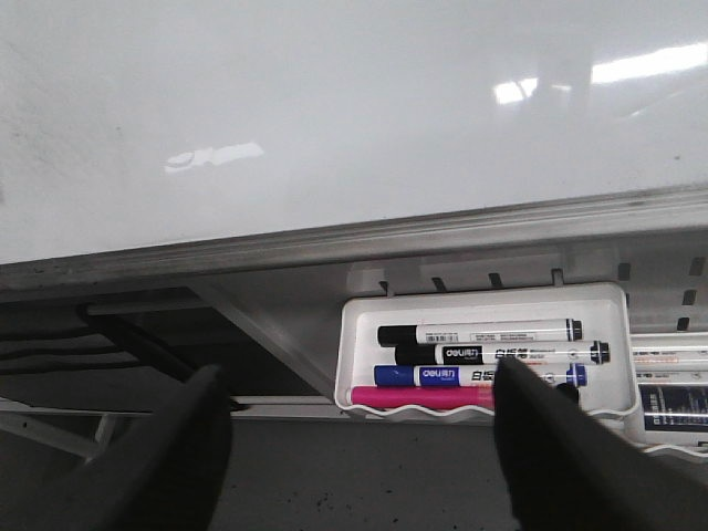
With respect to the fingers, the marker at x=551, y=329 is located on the right.
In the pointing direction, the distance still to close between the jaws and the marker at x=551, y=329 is 0.23 meters.
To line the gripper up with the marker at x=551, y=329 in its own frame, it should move 0.13 meters right and 0.11 meters down.
